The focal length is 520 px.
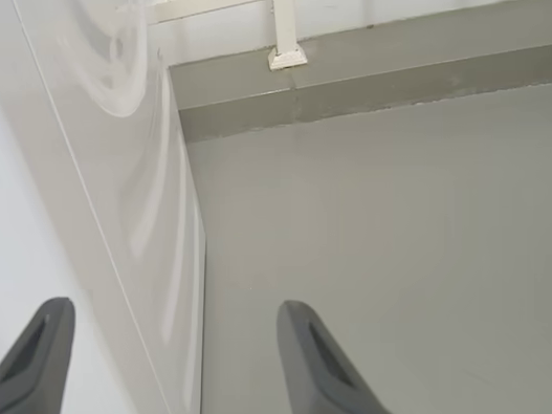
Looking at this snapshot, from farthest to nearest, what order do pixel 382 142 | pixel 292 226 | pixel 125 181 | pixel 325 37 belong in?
pixel 325 37, pixel 382 142, pixel 292 226, pixel 125 181

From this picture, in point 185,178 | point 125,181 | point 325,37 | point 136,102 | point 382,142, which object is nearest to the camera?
point 125,181

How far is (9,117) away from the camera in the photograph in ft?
0.608

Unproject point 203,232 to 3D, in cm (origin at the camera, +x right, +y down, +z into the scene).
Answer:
(-10.5, 3.6, 75.1)

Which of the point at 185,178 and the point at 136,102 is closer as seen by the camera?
the point at 136,102

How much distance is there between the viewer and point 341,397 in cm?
7.8

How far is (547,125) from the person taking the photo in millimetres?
904

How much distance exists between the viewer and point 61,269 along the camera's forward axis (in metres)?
0.223

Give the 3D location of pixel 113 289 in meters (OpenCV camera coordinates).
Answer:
(-0.092, 0.047, 0.284)

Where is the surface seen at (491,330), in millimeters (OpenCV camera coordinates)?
(216, 127, 580)

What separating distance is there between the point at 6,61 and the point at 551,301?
0.594 m

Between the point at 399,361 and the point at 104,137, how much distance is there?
0.396m

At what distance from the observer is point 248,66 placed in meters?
1.020

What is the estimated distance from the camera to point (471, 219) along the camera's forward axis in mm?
735

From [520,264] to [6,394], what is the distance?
668mm

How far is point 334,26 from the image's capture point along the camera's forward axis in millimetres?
1074

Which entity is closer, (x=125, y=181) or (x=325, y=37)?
(x=125, y=181)

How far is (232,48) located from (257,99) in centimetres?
15.0

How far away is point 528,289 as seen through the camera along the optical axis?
0.623 metres

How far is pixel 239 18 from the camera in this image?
992mm

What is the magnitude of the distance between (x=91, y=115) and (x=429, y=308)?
0.457 metres

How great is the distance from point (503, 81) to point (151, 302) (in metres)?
0.833

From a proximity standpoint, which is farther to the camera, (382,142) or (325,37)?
(325,37)
